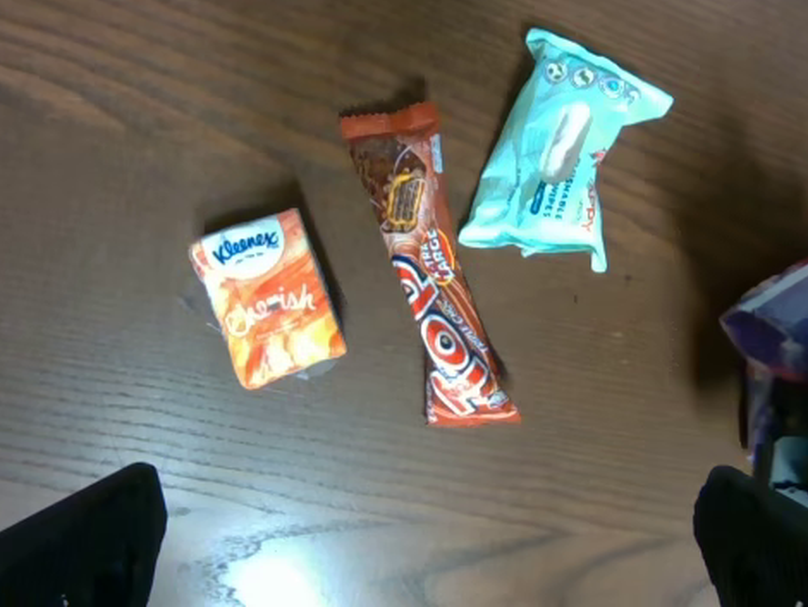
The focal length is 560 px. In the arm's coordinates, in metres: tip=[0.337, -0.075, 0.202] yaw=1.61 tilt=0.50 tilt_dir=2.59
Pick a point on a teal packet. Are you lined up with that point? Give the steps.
Teal packet: pixel (583, 98)
Where the gripper would land: (316, 353)
Error right in the image ~ 0.131 m
Error up in the image ~ 0.128 m
Image right, in the arm's axes = (cos(yaw), sin(yaw)) = (cos(1.61), sin(1.61)) = (-0.039, 0.999)
Image up, in the arm's axes = (-sin(yaw), cos(yaw)) = (-0.999, -0.039)
Move = error right * image right + error up * image up = 0.131 * (-0.039, 0.999) + 0.128 * (-0.999, -0.039) = (-0.133, 0.126) m
Goal = tip + move = (0.337, -0.075) + (-0.133, 0.126) = (0.204, 0.051) m
Length of the move = sqrt((-0.133)**2 + 0.126**2) = 0.183 m
Lined up (within 0.02 m)? 0.183 >= 0.02, so no
